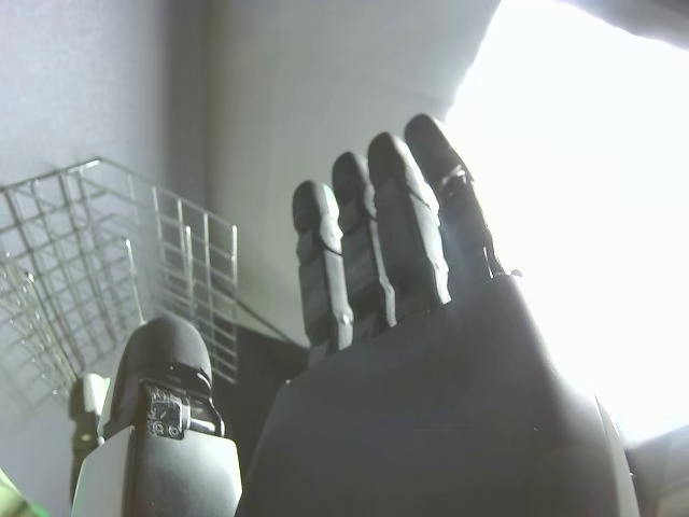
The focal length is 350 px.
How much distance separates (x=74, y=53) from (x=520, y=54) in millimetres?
375

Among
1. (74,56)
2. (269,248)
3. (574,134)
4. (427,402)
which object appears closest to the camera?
(427,402)

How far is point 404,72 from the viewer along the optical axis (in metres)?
0.355

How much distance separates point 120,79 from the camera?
11.41 inches

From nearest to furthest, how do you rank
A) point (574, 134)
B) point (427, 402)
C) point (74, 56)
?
point (427, 402)
point (74, 56)
point (574, 134)

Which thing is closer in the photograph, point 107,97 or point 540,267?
point 107,97

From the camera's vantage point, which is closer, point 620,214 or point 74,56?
point 74,56

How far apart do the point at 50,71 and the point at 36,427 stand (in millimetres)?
352

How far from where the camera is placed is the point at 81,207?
30.4 cm

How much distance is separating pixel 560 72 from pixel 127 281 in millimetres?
499

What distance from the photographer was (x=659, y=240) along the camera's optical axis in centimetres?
40.5

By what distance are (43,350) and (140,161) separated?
0.671 ft

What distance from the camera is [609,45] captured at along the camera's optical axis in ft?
1.037

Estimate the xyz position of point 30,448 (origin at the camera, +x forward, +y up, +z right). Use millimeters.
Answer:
(362, -193, -358)

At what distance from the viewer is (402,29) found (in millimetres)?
336

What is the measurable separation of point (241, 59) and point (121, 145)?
0.498 feet

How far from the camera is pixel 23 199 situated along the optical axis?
0.861 feet

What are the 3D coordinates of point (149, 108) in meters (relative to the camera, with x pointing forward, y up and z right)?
(0.326, 0.150, -0.203)

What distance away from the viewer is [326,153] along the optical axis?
41.2cm

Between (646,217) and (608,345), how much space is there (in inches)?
8.08

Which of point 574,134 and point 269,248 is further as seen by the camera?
point 269,248

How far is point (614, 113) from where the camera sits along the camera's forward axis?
1.124 feet

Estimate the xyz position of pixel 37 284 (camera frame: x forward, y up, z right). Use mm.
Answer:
(297, -14, -284)
